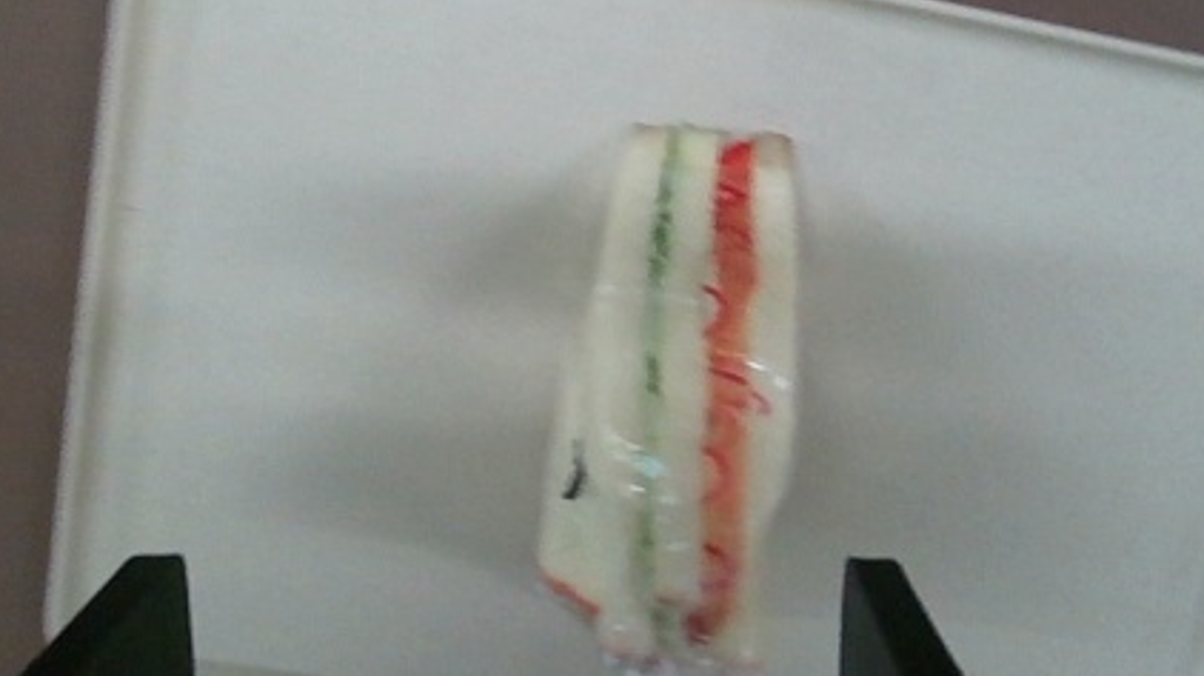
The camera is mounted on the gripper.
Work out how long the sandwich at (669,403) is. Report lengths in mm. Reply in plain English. The object referred to as the sandwich at (669,403) is roughly 143 millimeters long.
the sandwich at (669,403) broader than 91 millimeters no
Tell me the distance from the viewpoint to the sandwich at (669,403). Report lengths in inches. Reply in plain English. Seen from the camera, the sandwich at (669,403) lies at a depth of 10.8 inches.
